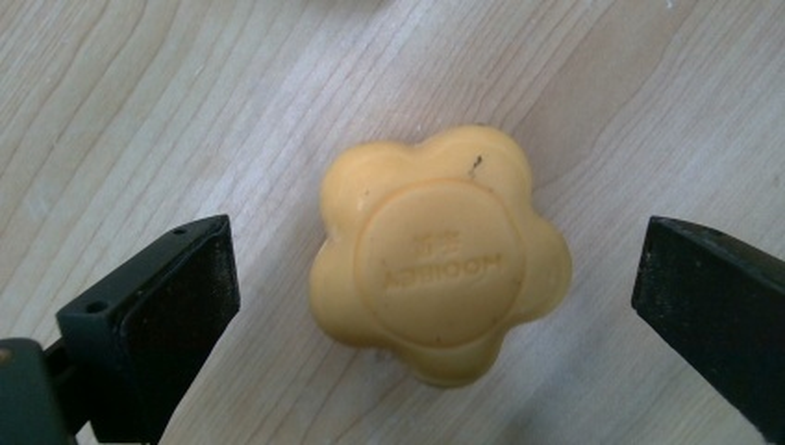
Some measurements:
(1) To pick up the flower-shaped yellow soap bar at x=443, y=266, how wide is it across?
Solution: 6.2 cm.
